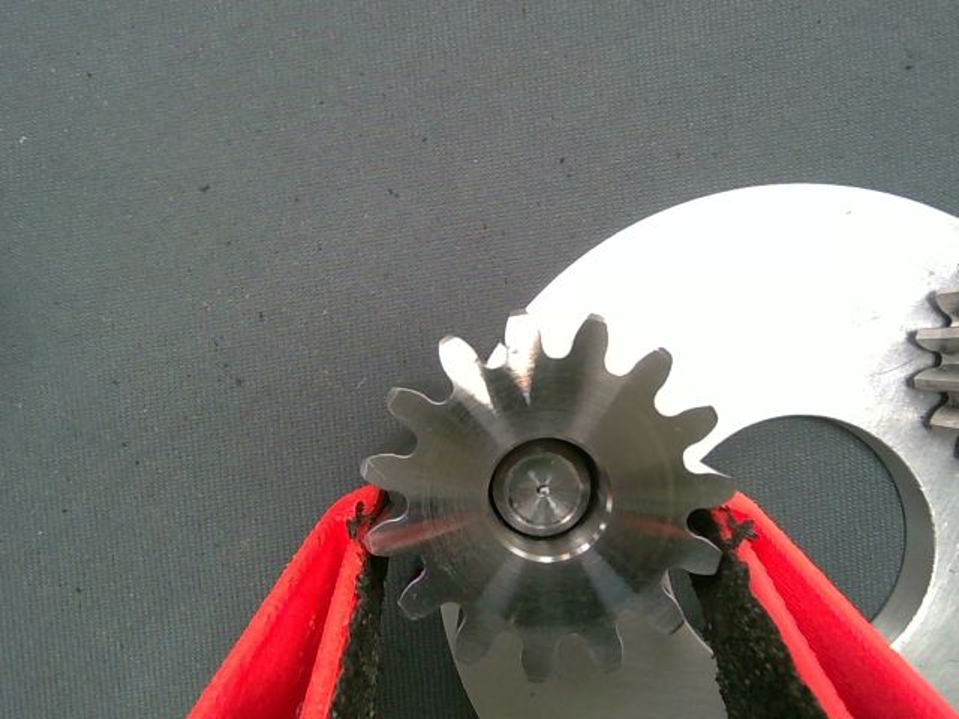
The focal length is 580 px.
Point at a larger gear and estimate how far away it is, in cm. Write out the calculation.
Position in the image: (546, 504)
Edge pixels: (393, 505), (728, 483)
Apparent size = sqrt((728 - 393)^2 + (505 - 483)^2) = 336 px
Physical size: about 4.5 cm
Distance from the camera = focal length * physical size / apparent size = 580 * 4.5 / 336 = 7.8 cm
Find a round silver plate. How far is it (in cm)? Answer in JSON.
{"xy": [779, 300], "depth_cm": 10.7}
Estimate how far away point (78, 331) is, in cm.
11.4
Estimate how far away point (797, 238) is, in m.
0.11
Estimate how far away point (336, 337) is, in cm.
11.4
